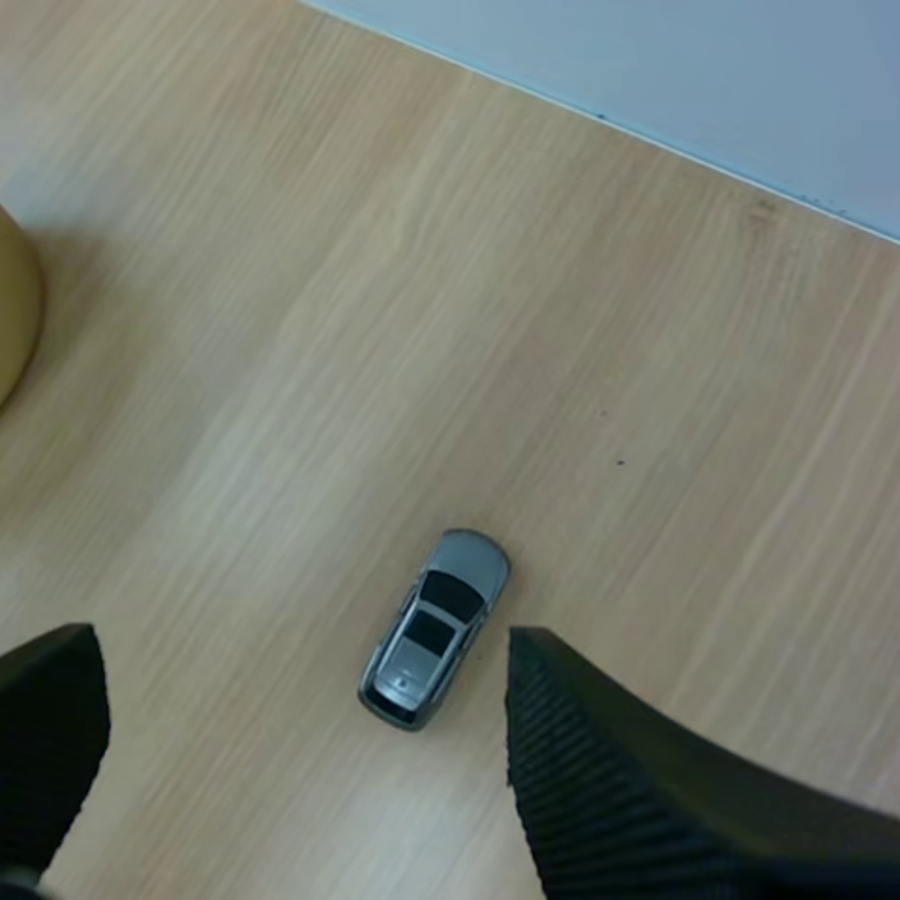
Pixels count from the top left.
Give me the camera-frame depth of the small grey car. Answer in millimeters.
229
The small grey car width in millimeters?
23
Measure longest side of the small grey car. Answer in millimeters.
66
